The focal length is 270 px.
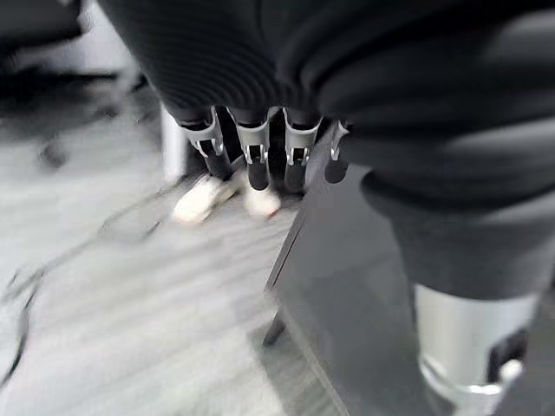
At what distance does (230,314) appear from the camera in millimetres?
654

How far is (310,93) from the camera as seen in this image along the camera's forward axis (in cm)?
6.9

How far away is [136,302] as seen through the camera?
60.9cm

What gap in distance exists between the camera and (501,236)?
61 mm

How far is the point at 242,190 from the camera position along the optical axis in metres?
0.93

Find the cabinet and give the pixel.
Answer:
[347,294]

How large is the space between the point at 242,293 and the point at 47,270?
1.435ft

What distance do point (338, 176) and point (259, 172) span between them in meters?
0.05

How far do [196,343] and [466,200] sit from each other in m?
0.64

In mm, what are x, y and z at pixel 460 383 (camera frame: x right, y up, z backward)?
(56, -51, -85)

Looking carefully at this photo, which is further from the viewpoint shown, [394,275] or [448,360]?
[394,275]

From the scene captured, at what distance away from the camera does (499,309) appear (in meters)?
0.07

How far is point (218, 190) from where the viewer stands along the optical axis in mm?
849

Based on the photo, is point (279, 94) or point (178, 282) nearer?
point (279, 94)

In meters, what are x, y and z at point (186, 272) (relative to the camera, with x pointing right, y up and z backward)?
(-0.248, -0.125, -0.689)

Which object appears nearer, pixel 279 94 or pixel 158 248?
pixel 279 94

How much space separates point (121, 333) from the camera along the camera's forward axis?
563mm

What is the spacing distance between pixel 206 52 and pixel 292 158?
0.309 feet
